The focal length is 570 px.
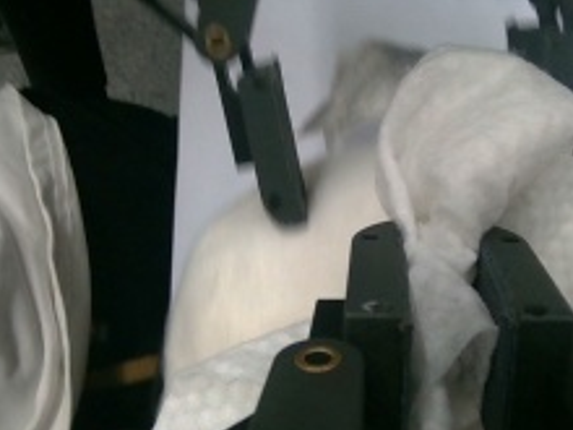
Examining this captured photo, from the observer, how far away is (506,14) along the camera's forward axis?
0.998ft

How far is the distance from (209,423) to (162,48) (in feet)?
4.264

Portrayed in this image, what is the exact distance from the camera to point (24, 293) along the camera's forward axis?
0.970 feet

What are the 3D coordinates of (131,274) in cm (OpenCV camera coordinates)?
(-9.0, 3.6, 35.3)

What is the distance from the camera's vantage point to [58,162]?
346mm

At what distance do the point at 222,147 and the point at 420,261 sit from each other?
203 millimetres

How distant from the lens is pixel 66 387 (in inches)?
11.48

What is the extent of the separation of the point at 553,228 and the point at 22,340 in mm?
260

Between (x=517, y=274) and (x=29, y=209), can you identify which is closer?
(x=517, y=274)

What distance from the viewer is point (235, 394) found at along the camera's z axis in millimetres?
82

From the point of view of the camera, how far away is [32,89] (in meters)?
0.388

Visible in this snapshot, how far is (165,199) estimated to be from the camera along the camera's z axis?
0.372 metres

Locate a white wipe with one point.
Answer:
(490, 136)

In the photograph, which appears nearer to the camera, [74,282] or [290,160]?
[290,160]

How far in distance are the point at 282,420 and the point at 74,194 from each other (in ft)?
1.020

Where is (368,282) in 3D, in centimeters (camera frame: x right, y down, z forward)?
(1.2, 1.0, 7.9)

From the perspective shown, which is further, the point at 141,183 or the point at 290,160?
the point at 141,183

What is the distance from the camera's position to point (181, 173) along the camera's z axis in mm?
277
